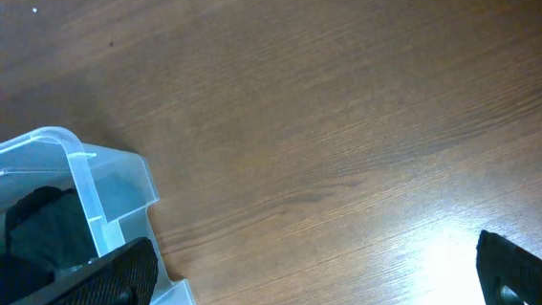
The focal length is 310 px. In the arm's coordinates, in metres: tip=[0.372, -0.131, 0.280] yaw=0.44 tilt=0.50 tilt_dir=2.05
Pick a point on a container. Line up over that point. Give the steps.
Container: pixel (45, 157)
Where the gripper would land: (310, 186)
Error right in the picture: about -0.264 m
Error up in the picture: about 0.034 m
Picture right, in the arm's axes = (cos(yaw), sin(yaw)) = (cos(0.44), sin(0.44)) = (0.905, 0.426)
Picture up, in the arm's axes = (-sin(yaw), cos(yaw)) = (-0.426, 0.905)
Move = error right * picture right + error up * picture up = -0.264 * (0.905, 0.426) + 0.034 * (-0.426, 0.905) = (-0.253, -0.082) m
Target = tip + move = (0.372, -0.131) + (-0.253, -0.082) = (0.119, -0.213) m
Distance to move = sqrt((-0.253)^2 + (-0.082)^2) = 0.266 m
Lined up before moving (within 0.02 m)? 0.266 >= 0.02, so no
